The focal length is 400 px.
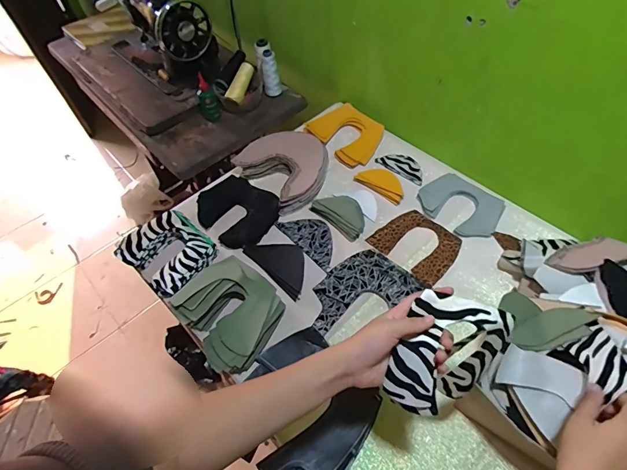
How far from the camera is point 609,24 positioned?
497 millimetres

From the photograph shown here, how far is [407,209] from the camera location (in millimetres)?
779

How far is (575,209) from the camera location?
68.3cm

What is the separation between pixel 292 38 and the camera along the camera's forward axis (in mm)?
1005

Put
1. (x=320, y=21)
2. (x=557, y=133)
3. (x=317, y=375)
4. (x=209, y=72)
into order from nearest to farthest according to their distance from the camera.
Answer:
(x=317, y=375) → (x=557, y=133) → (x=320, y=21) → (x=209, y=72)

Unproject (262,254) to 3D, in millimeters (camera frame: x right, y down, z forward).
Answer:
(-96, 38, 752)

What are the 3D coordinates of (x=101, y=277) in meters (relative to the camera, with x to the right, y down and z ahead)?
(-0.866, 0.174, 1.614)

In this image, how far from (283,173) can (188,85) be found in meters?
0.417

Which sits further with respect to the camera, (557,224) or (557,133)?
(557,224)

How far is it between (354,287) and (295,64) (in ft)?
2.174

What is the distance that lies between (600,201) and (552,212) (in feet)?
0.277

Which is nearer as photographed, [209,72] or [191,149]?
[191,149]

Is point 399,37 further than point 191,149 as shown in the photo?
No

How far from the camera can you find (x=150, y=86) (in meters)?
1.041

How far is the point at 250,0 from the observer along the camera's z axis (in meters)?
1.009

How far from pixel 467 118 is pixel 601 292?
1.217ft

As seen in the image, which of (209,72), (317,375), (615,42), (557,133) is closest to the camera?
(317,375)

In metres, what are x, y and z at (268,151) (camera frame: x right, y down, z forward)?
(-0.097, -0.181, 0.855)

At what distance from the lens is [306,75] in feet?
3.409

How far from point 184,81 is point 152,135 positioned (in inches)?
7.19

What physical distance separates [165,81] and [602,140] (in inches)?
39.76

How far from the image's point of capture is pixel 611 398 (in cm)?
40.5

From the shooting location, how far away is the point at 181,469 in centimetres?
37.6
